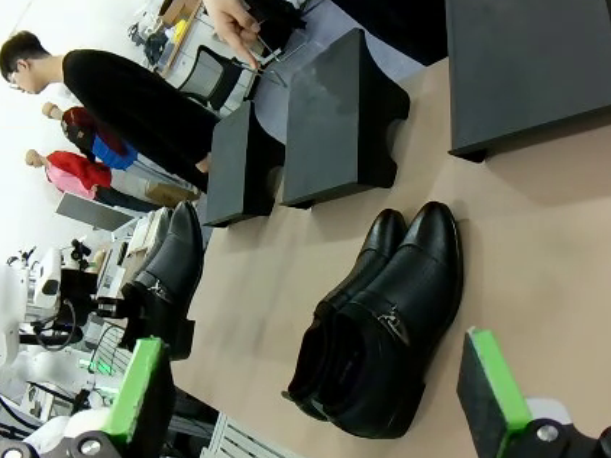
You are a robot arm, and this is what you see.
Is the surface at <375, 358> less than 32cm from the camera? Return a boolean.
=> False
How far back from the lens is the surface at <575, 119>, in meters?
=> 0.426m
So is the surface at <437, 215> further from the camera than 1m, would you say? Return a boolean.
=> False
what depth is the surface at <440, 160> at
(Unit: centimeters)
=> 66.2cm
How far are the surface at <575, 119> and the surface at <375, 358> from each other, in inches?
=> 11.6in
